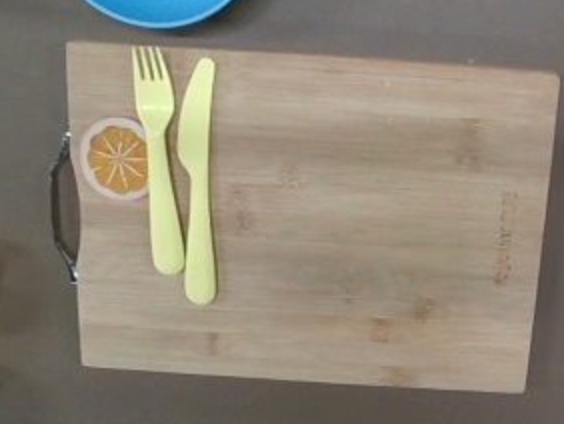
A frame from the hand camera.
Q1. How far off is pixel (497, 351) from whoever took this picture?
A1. 0.549 m.

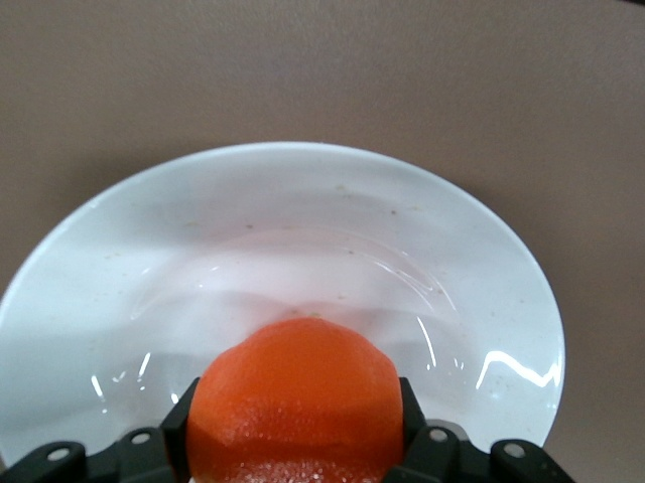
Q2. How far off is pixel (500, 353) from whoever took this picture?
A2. 0.169 m.

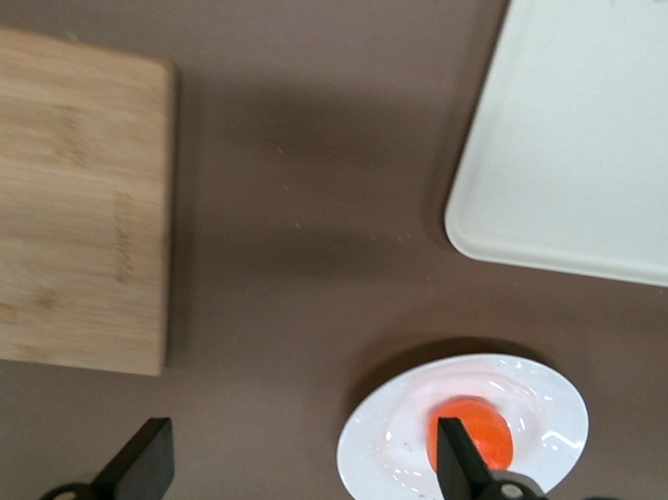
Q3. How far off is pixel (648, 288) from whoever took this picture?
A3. 0.362 m.

